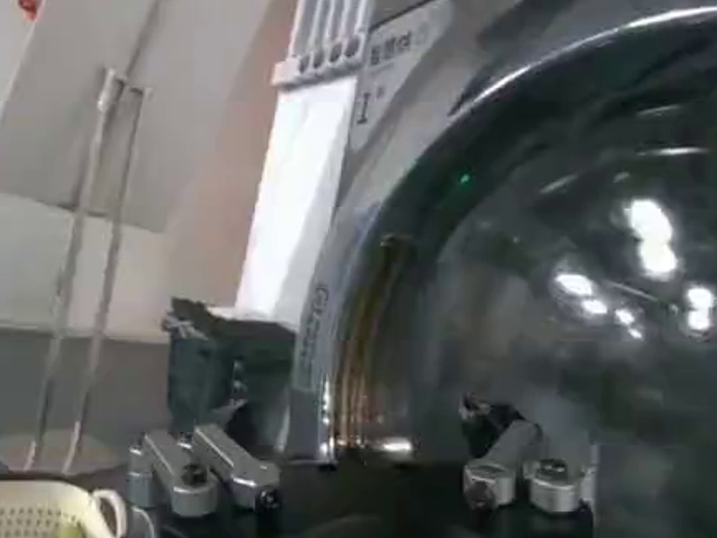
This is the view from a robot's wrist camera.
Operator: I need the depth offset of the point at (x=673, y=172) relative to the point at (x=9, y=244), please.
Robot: -2.5 m
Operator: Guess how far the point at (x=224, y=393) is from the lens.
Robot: 1.8 m
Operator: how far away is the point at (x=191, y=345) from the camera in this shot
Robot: 1.8 m
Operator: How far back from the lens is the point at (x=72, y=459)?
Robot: 1.4 m
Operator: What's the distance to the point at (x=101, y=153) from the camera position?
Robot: 1.5 m
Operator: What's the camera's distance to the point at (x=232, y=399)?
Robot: 1.8 m
